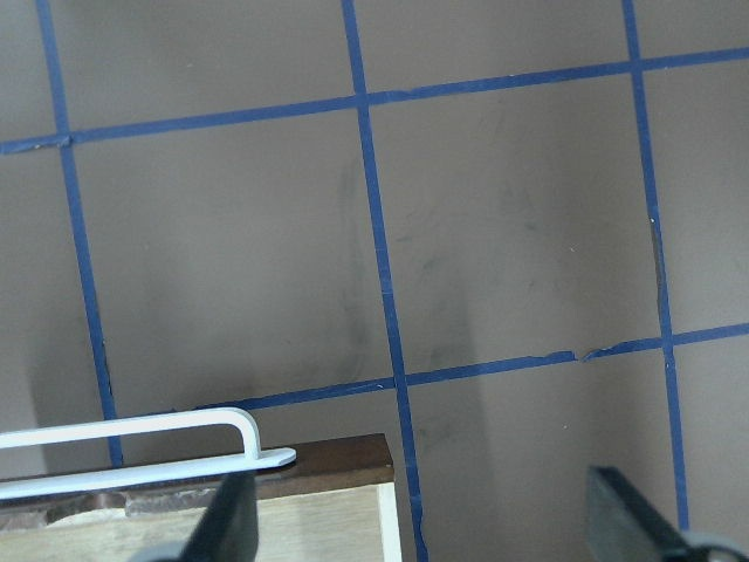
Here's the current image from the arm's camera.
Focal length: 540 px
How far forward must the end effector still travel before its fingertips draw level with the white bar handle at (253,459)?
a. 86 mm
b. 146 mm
b
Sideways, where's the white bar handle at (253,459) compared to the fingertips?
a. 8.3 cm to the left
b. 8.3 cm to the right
a
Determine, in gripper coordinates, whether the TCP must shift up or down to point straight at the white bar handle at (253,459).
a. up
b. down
b
